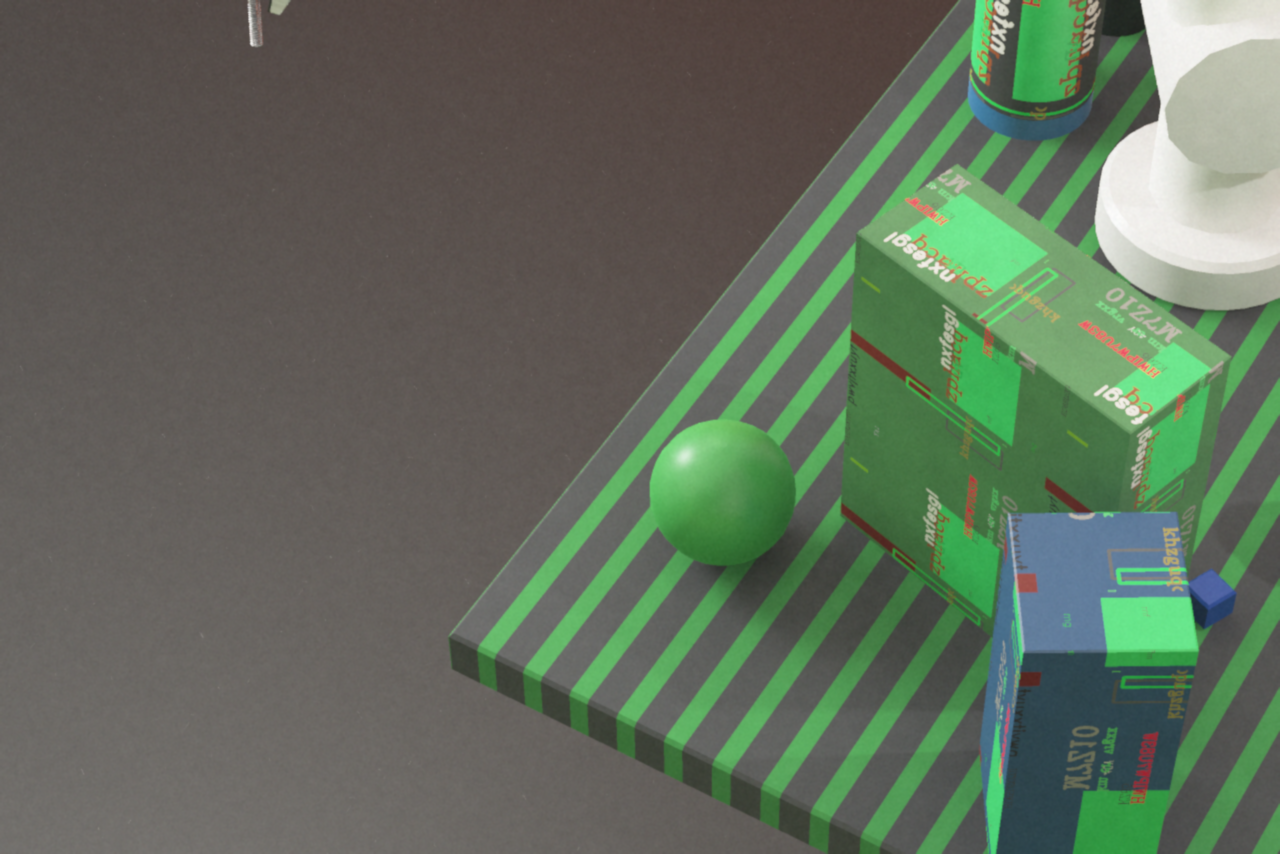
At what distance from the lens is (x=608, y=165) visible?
296.7 cm

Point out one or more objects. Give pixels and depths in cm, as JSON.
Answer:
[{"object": "cube", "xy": [1210, 598], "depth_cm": 142.6}]

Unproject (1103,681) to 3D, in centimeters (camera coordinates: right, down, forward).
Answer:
(18.9, 10.4, 123.0)

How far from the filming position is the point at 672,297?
9.346 feet

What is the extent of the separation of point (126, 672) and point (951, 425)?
1355 millimetres

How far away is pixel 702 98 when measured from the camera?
9.938 ft

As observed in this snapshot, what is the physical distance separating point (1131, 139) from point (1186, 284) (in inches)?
3.78

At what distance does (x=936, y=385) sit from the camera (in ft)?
4.437

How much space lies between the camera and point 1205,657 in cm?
142.5

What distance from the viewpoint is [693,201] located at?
9.622 ft

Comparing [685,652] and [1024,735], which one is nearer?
[1024,735]

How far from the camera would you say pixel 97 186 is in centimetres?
295.8

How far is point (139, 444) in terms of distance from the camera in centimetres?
273.7

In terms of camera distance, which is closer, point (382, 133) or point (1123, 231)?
point (1123, 231)

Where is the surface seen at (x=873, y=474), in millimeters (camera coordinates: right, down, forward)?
(111, 23, 1438)

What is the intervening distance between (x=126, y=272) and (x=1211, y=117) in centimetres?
159.9

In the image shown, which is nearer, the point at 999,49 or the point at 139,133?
the point at 999,49

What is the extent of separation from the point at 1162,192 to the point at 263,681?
1.206m
